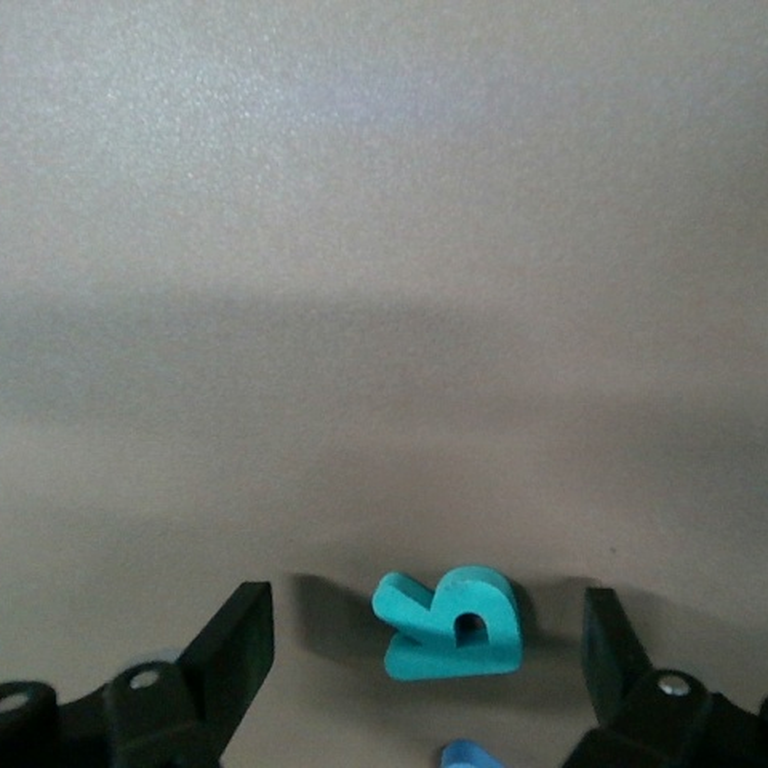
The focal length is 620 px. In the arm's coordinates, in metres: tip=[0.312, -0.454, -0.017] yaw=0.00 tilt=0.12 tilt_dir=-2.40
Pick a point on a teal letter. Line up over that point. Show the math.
Teal letter: at (452, 626)
Where the gripper would land: (428, 625)
Error right in the image: about 0.008 m
Error up in the image: about 0.009 m
Image right, in the arm's axes = (cos(yaw), sin(yaw)) = (cos(0.00), sin(0.00)) = (1.000, 0.000)
Image up, in the arm's axes = (-sin(yaw), cos(yaw)) = (0.000, 1.000)
Move = error right * image right + error up * image up = 0.008 * (1.000, 0.000) + 0.009 * (0.000, 1.000) = (0.008, 0.009) m
New position = tip + move = (0.312, -0.454) + (0.008, 0.009) = (0.320, -0.445) m
Length of the move = sqrt(0.008^2 + 0.009^2) = 0.012 m
Lined up before the move (within 0.02 m)? 0.012 < 0.02, so yes
